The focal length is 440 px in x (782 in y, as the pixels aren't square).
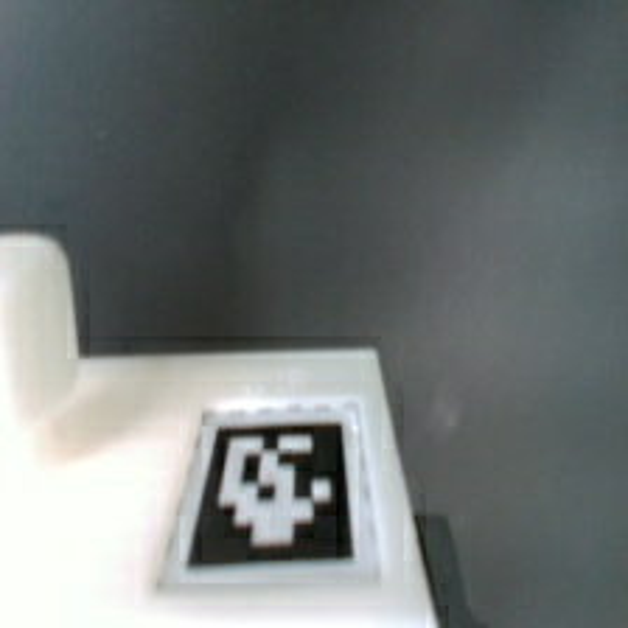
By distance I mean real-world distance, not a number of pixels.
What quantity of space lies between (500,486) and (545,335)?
0.03m

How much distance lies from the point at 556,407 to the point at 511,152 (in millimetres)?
55

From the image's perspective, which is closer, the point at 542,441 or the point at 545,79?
the point at 545,79

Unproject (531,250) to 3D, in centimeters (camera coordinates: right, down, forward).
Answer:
(6.7, -1.0, 14.0)

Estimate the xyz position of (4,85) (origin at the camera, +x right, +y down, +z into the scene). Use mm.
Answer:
(-83, -33, 117)

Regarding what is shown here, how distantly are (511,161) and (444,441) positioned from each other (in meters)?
0.06

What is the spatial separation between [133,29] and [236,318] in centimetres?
5.3

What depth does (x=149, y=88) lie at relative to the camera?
120mm

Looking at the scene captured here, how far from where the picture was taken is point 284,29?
120 millimetres

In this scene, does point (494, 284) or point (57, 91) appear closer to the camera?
point (57, 91)

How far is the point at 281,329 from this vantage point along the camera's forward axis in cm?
13.8

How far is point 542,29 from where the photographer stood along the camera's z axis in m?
0.13

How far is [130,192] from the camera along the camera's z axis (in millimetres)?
126

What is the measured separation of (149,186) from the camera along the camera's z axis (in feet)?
0.41

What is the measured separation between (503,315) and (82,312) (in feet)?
0.43

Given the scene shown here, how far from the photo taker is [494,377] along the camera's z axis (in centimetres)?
14.8

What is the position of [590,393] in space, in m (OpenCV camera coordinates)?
(0.093, 0.016, 0.153)

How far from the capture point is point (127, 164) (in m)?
0.12

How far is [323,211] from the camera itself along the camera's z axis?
5.18 inches

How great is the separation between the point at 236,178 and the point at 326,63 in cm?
3.1

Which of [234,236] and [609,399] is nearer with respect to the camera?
[234,236]
